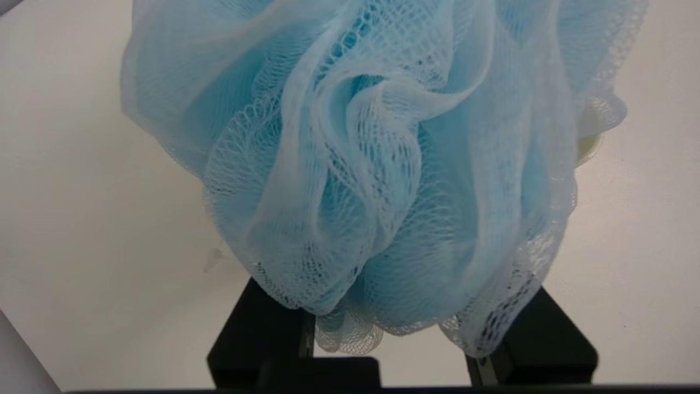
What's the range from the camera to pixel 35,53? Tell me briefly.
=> Roughly 9.7 inches from the viewpoint.
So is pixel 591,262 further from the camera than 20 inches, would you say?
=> No
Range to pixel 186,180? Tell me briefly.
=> Approximately 9.8 inches.
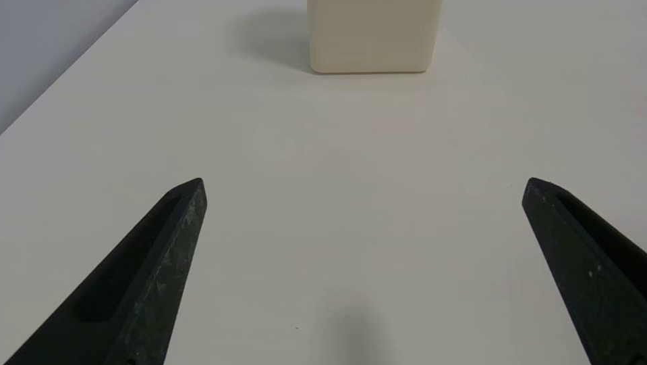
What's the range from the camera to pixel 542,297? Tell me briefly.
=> Roughly 8.5 inches from the viewpoint.
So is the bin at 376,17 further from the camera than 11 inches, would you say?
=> Yes
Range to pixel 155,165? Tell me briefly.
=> Approximately 11.8 inches.
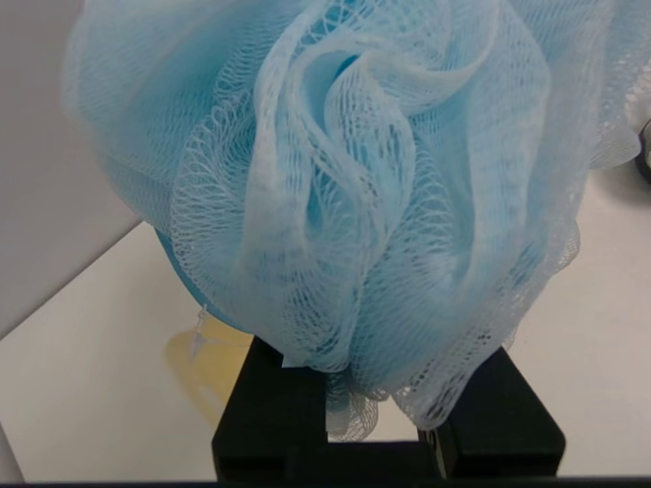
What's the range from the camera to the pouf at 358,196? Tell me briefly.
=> Roughly 2.7 inches from the viewpoint.
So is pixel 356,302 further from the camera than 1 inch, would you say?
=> Yes
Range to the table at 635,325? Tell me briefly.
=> Approximately 12.9 inches.
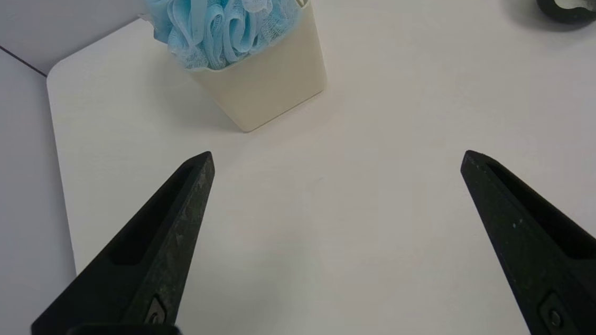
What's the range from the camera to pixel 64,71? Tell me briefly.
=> Roughly 19.6 inches from the viewpoint.
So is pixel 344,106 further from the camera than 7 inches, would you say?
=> Yes
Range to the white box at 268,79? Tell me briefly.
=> Approximately 12.6 inches.
